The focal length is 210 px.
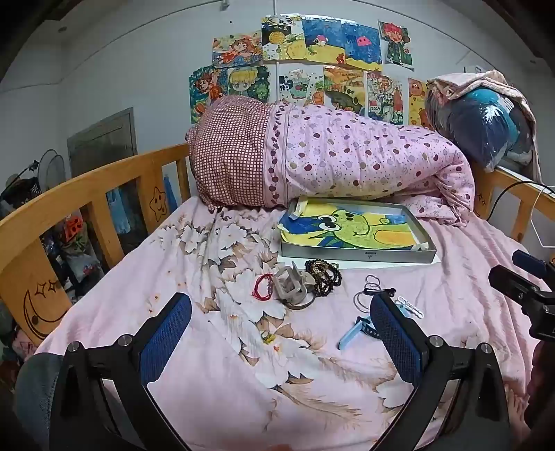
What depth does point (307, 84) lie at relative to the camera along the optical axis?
1.017 metres

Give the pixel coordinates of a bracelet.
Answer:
(263,286)

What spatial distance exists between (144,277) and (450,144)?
0.851 m

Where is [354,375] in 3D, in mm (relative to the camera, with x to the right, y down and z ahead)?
(89, 166, 198)

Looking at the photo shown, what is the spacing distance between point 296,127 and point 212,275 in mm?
485

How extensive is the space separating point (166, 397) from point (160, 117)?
58.00 inches

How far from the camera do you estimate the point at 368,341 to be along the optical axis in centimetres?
24.4

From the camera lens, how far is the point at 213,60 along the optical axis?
0.926 m

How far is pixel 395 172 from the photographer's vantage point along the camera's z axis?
19.75 inches

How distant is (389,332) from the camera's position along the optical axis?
8.0 cm

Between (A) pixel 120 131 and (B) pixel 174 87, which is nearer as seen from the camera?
(B) pixel 174 87

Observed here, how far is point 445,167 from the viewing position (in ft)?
1.557

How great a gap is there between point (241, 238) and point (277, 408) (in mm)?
393

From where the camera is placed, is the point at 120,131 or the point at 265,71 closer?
the point at 265,71

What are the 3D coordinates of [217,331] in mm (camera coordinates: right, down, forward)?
(-80, 127, 251)

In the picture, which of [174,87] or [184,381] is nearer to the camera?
[184,381]

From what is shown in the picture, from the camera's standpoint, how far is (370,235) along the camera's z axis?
49.8cm

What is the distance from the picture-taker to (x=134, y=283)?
1.040 ft
